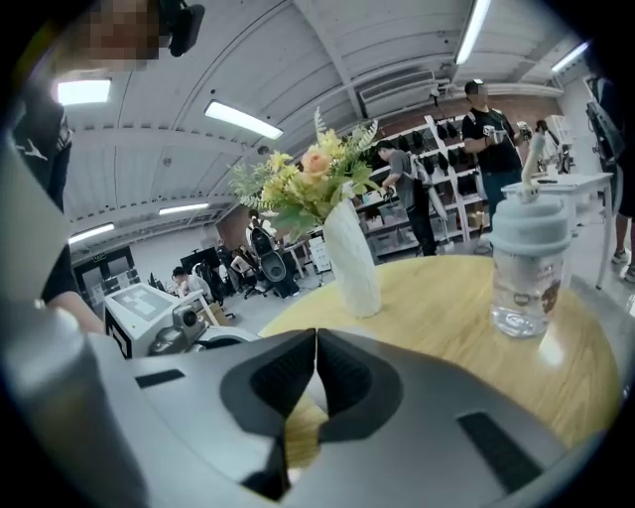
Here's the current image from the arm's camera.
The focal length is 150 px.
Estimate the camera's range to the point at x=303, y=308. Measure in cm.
38.2
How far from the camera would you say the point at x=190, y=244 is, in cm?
386.4
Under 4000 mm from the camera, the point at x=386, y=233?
Yes
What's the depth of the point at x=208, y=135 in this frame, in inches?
62.4
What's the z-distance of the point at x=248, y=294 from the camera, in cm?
364.3
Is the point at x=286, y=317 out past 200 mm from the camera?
Yes
